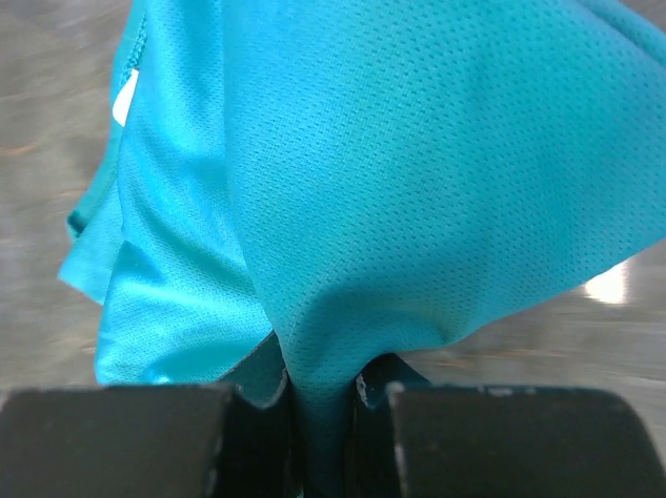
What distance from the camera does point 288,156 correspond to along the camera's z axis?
0.09m

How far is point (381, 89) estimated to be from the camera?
82 mm

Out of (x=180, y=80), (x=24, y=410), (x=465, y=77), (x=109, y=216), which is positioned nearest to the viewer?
(x=24, y=410)

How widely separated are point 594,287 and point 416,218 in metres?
0.08

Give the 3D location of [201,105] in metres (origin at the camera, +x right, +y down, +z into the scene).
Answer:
(-0.047, -0.051, 0.145)

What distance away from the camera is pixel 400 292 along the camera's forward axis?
0.09m

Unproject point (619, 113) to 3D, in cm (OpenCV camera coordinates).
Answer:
(6.0, -2.9, 8.6)

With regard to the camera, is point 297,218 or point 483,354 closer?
point 297,218

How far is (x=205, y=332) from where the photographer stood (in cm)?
16.3

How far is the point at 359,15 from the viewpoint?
0.08 meters

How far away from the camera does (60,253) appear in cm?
24.0

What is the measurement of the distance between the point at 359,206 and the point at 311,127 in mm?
19

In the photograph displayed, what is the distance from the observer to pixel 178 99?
0.14 metres

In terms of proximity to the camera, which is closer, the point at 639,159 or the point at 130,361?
the point at 639,159

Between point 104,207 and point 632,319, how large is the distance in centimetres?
22.0

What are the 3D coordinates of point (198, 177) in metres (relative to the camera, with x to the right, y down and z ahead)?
(-0.050, -0.027, 0.152)

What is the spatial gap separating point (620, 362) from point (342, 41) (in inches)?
4.93

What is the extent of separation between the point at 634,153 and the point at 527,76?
30mm

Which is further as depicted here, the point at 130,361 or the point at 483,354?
the point at 130,361

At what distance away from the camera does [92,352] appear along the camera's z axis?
0.804 ft

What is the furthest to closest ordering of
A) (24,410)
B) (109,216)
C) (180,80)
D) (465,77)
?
1. (109,216)
2. (180,80)
3. (465,77)
4. (24,410)

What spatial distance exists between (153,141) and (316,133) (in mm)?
99

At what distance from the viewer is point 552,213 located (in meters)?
0.09
